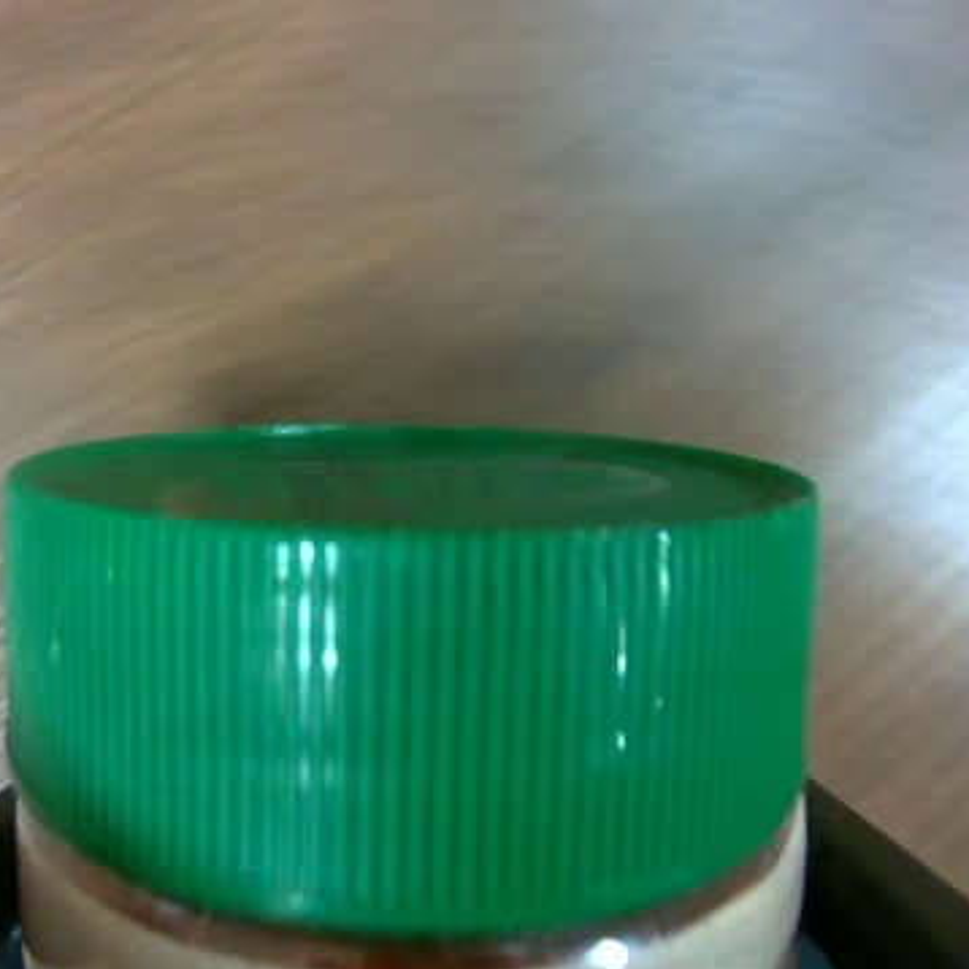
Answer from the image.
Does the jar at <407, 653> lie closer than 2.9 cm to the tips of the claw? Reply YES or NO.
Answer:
NO
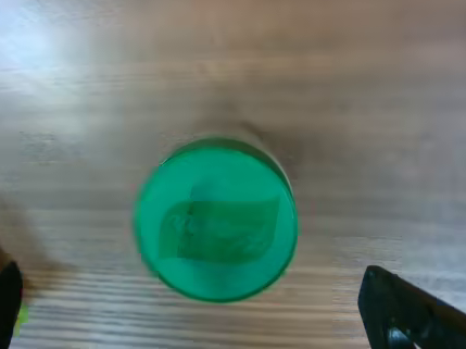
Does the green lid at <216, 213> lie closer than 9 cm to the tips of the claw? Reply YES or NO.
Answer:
YES
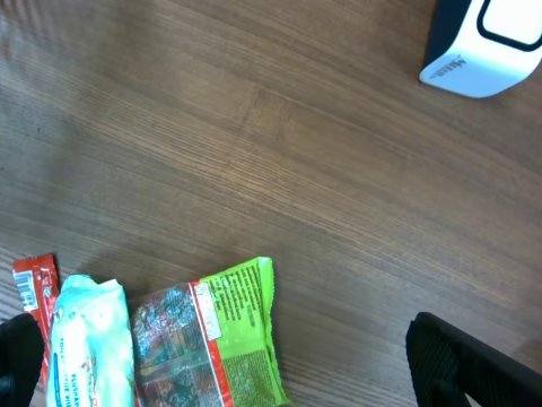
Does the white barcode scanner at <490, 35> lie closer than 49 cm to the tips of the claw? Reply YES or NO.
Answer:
YES
